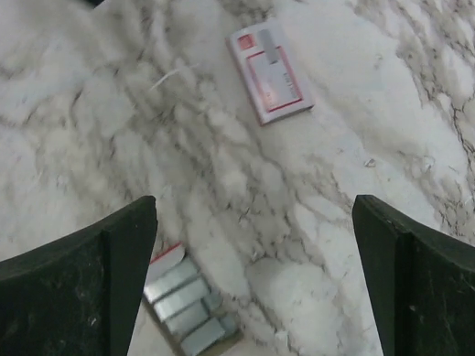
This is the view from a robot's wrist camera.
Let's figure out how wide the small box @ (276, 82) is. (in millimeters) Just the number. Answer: 40
